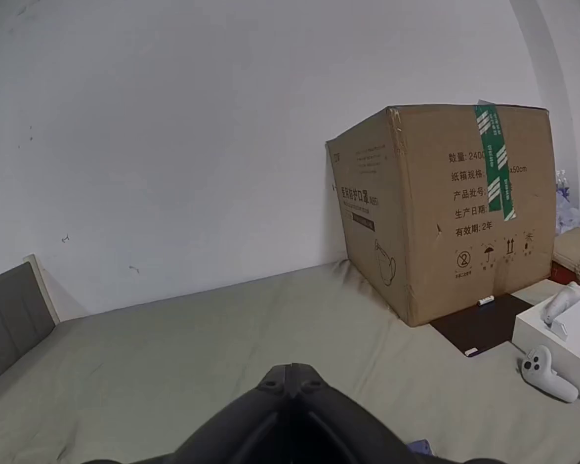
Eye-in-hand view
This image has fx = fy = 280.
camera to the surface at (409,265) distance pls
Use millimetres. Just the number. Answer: 581
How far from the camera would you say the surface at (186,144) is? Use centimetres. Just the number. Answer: 105.5
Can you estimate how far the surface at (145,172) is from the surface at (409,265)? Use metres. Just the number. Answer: 1.040
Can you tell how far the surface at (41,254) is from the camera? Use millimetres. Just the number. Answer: 1050
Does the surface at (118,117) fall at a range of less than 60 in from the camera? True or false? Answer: True
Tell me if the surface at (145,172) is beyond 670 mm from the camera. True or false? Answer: True
